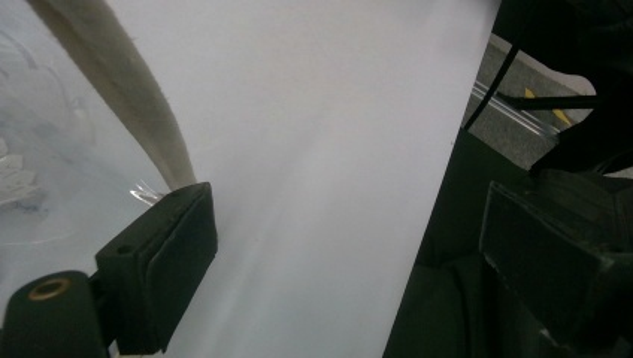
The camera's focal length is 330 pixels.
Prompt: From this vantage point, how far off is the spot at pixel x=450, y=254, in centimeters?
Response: Roughly 41.8 centimeters.

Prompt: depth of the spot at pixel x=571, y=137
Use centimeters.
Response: Roughly 51.7 centimeters.

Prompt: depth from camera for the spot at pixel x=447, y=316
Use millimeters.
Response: Roughly 345 millimeters.

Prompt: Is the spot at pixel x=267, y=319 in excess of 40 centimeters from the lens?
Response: No.

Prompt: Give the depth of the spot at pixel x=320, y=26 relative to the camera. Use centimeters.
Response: Roughly 28.7 centimeters.

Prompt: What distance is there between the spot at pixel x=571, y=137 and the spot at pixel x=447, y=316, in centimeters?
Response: Roughly 38.5 centimeters.

